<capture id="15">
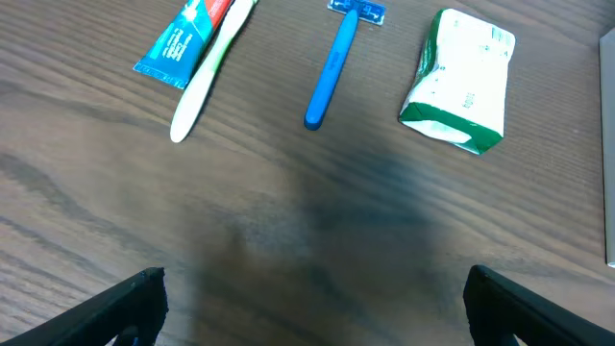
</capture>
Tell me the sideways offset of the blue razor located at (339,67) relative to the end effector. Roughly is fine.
Right 2 cm
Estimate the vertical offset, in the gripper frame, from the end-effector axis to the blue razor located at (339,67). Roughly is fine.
Up 4 cm
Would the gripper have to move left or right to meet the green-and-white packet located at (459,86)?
Right
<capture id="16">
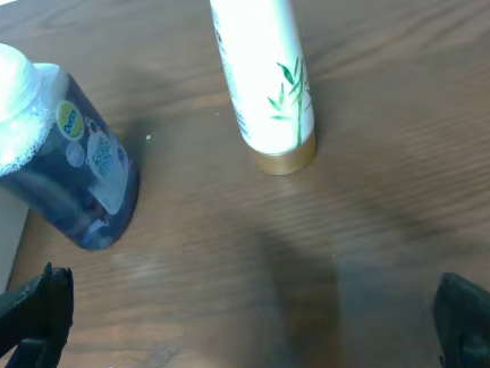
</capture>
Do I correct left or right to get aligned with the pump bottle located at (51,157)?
Left
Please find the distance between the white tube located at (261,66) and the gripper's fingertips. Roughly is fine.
About 12 cm
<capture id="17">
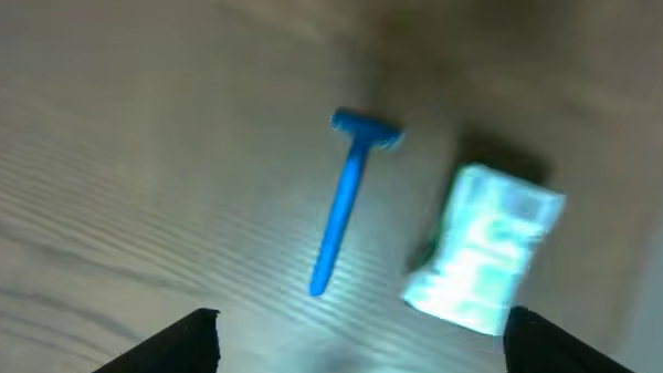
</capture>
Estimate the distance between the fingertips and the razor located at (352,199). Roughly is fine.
About 13 cm
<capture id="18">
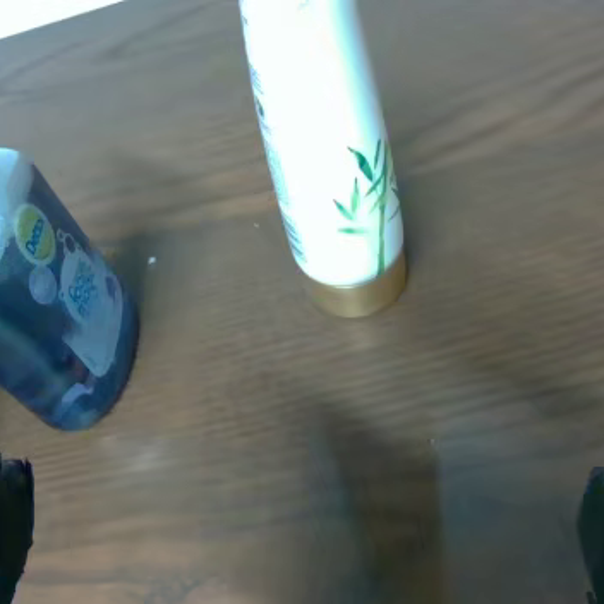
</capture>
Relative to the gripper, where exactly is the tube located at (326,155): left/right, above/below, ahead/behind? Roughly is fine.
Right 1 cm, then up 4 cm, then forward 12 cm
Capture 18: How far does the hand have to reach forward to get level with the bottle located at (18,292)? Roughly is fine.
About 11 cm
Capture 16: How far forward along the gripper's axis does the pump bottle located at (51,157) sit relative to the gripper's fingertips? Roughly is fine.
About 10 cm
